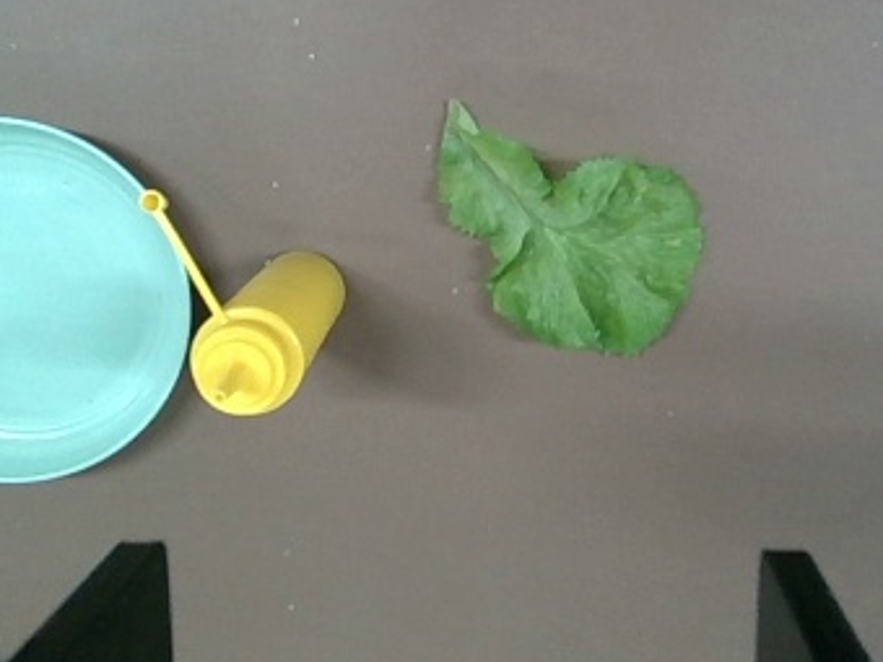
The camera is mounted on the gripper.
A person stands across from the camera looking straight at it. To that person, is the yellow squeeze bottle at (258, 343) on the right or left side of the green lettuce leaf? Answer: right
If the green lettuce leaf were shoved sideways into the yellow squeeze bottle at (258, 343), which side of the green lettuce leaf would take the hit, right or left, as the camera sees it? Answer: left
